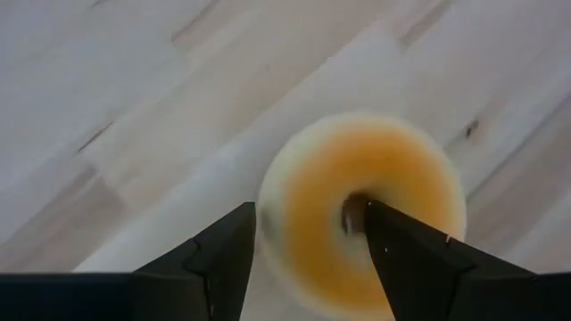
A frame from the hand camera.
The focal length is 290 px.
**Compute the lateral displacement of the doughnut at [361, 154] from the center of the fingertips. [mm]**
Estimate: 21 mm to the right.

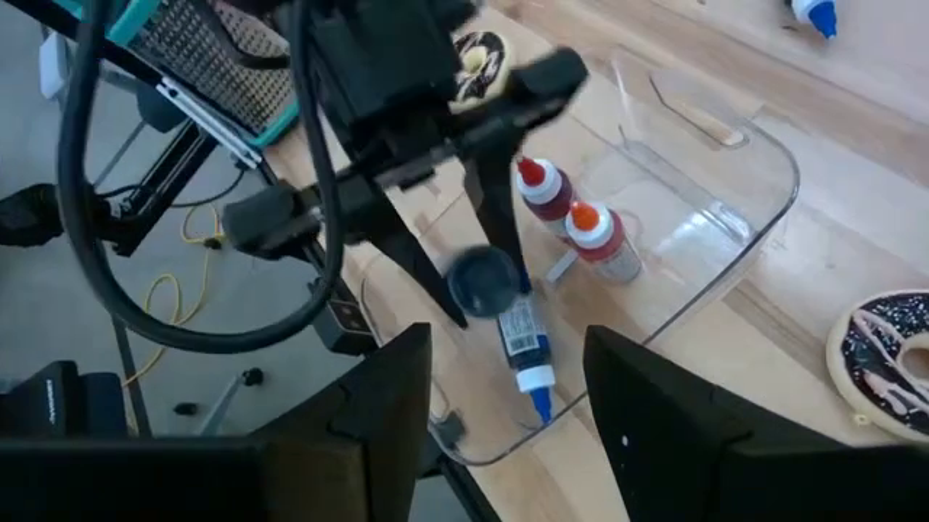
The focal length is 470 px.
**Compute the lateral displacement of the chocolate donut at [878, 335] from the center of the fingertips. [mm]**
Estimate: 222 mm to the right.

